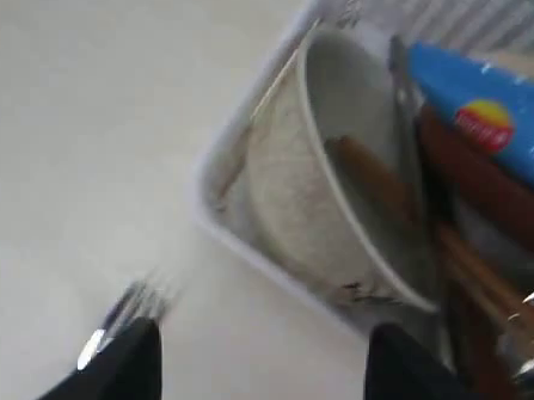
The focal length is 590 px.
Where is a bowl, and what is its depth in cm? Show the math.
Position in the image: (333, 239)
Edge pixels: (301, 45), (352, 301)
Size in the image = sqrt((352 - 301)^2 + (301 - 45)^2) = 261 px
Physical size ≈ 9.9 cm
Distance = focal length * physical size / size in the image = 590 * 9.9 / 261 = 22.4 cm
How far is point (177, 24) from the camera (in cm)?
30.5
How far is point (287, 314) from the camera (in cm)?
30.4
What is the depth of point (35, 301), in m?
0.294
